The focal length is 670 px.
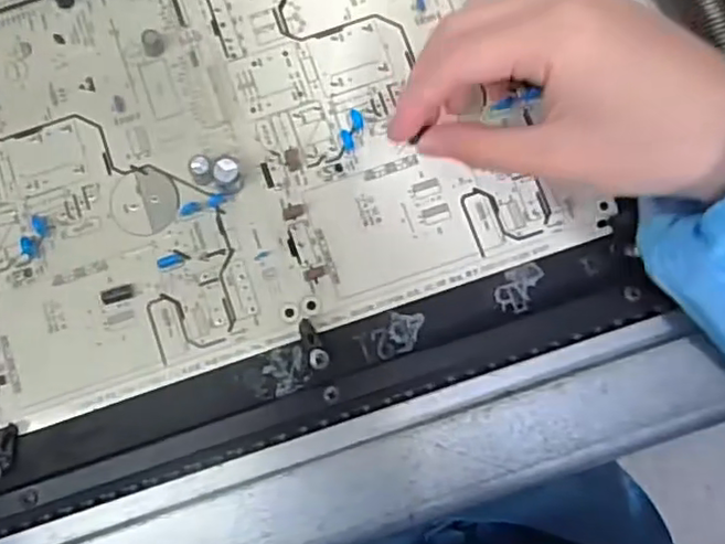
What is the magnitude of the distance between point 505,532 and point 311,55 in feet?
0.993

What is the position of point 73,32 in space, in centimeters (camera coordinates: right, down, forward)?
(-13.4, -11.1, 28.4)

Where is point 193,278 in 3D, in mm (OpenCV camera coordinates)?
(-75, 3, 283)

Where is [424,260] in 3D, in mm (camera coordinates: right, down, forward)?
(24, -6, 297)

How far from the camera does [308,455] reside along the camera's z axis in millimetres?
276

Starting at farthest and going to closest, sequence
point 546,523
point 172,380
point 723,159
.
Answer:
point 546,523 → point 172,380 → point 723,159

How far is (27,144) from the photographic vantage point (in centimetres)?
27.8

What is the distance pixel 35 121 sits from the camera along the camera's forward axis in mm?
279

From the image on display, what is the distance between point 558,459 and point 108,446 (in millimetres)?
181

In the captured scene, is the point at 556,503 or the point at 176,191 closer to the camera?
the point at 176,191

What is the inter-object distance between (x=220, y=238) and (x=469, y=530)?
256mm

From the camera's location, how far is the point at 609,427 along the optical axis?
29.0cm

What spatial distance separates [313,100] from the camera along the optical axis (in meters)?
0.297

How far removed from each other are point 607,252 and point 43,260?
24.3cm

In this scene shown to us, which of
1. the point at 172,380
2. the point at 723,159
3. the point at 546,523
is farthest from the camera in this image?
the point at 546,523

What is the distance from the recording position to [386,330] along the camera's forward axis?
0.960 ft

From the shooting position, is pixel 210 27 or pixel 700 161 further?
pixel 210 27

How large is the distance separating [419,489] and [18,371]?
0.566 ft

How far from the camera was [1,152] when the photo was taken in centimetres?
27.6

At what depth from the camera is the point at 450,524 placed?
434 millimetres

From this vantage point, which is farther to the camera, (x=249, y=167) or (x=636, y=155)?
(x=249, y=167)

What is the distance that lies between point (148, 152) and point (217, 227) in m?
0.047

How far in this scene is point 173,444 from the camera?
0.274 m
